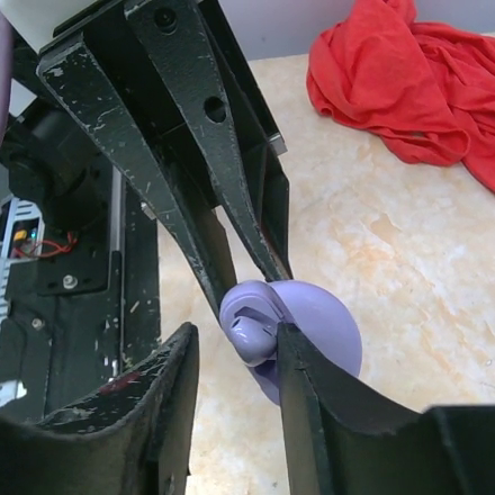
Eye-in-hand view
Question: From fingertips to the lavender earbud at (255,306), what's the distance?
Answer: 0.4 inches

